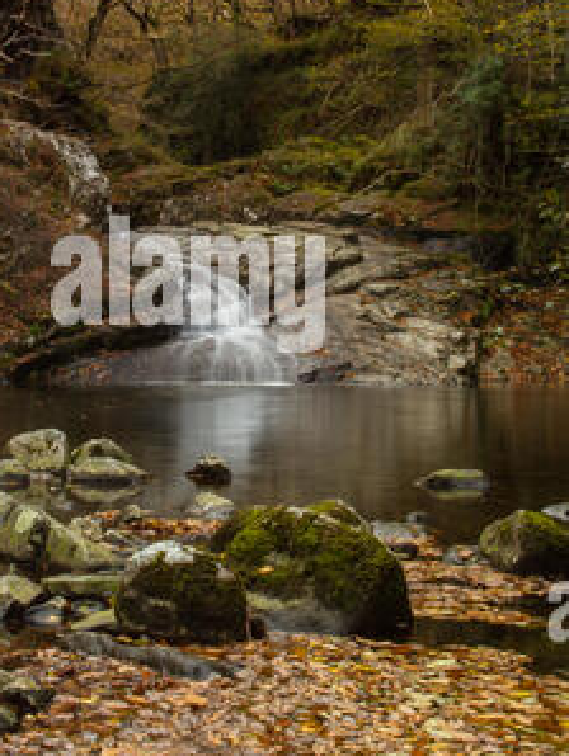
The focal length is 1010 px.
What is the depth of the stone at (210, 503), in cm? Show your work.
Endpoints: (191, 502), (234, 509)
Physical span: about 32.8 cm
Span in the image = sqrt((234 - 191)^2 + (509 - 502)^2) = 44 px
Depth = focal length * physical span / span in the image = 1010 * 32.8 / 44 = 752.9 cm
